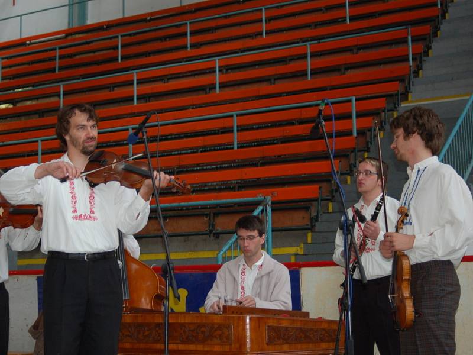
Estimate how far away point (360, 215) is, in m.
2.996
